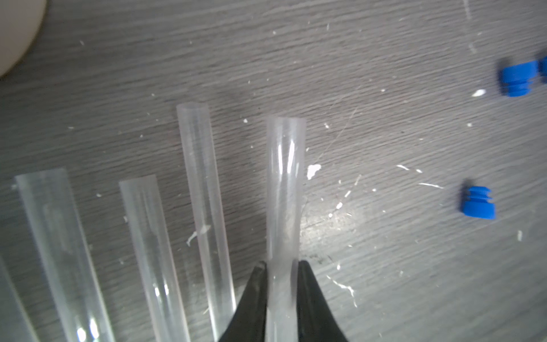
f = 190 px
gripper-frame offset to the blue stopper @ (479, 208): Right: 144 millimetres, up: 2 millimetres and forward: 45 millimetres
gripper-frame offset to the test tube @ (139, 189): Left: 74 millimetres, up: 31 millimetres and forward: 25 millimetres
